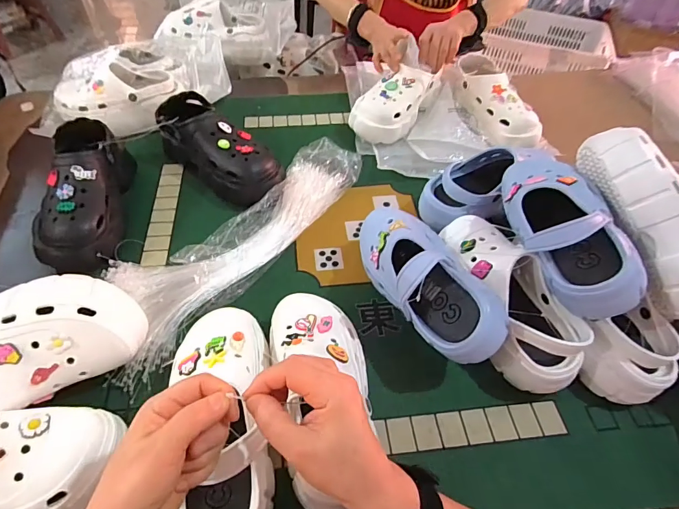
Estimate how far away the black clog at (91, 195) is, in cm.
64.6
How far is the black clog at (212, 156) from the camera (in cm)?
73.2
